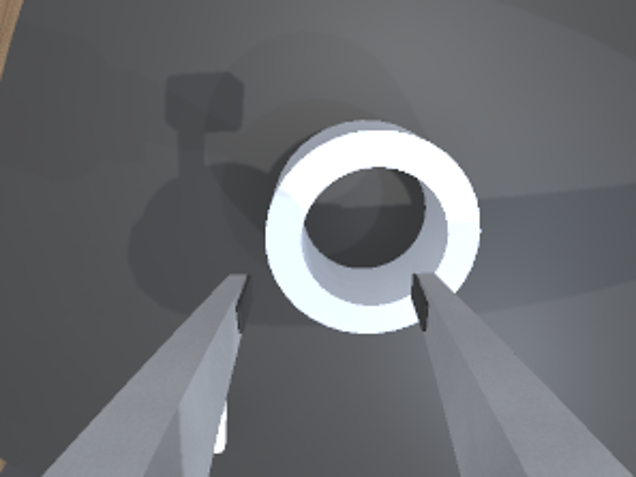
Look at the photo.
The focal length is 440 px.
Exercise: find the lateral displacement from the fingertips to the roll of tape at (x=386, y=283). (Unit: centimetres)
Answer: Maybe 3.2 centimetres to the right.
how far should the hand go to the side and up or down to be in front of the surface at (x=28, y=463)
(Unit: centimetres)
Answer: Translate 31.7 centimetres to the left and 28.3 centimetres down.
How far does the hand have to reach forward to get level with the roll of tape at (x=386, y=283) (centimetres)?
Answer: Still 9.6 centimetres.
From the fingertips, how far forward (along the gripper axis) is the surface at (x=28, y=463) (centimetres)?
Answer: Around 10.4 centimetres forward.
